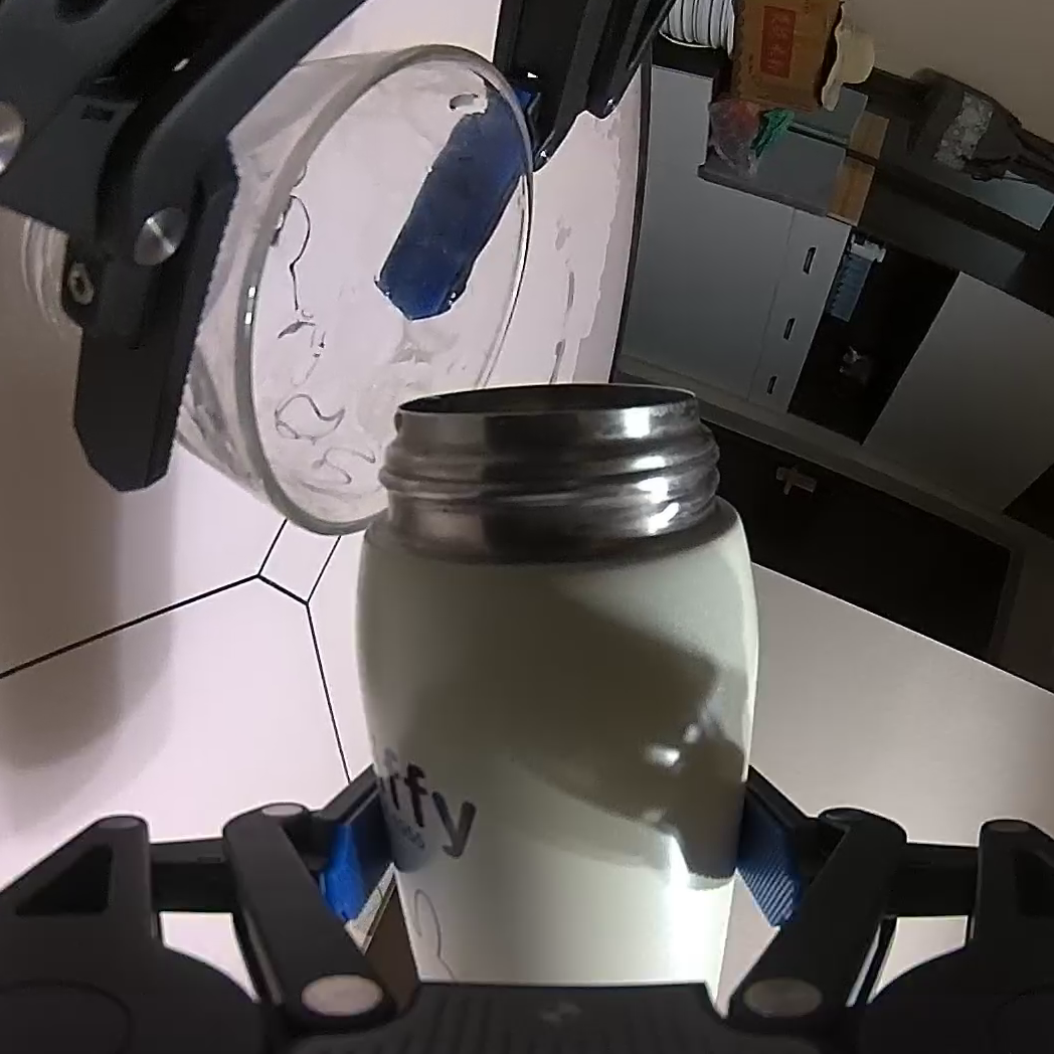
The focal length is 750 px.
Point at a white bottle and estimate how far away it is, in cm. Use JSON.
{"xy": [556, 589], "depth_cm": 8.8}
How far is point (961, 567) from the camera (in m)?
2.989
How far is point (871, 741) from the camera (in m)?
1.365
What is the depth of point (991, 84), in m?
1.522
